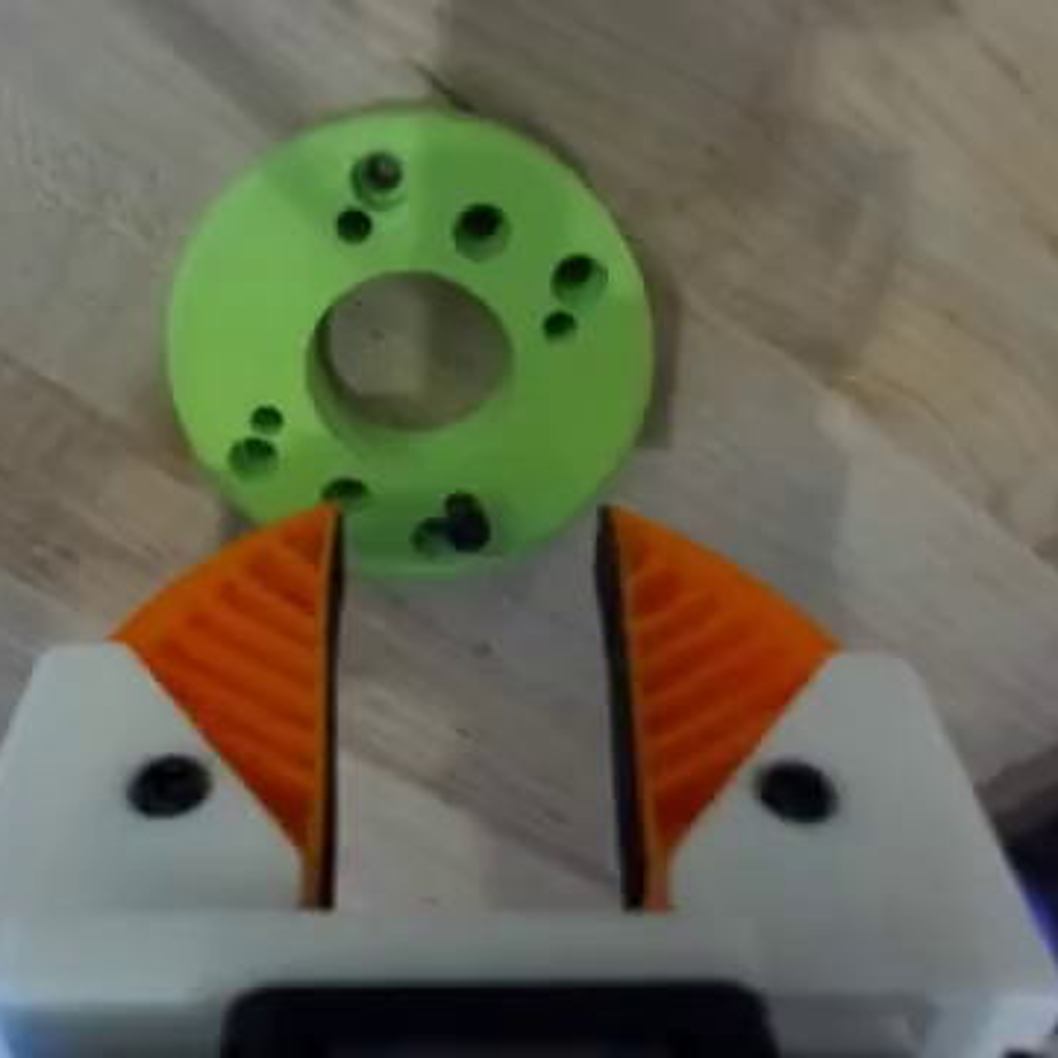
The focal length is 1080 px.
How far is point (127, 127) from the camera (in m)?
0.193
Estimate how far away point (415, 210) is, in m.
0.181
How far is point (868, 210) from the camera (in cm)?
20.4
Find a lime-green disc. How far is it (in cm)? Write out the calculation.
Location: (401, 192)
Endpoints: (200, 230), (626, 449)
Size in pixels = sqrt((626 - 200)^2 + (449 - 230)^2) = 479 px
Actual size ≈ 8.6 cm
Distance from the camera = focal length * actual size / size in pixels = 1080 * 8.6 / 479 = 19.4 cm
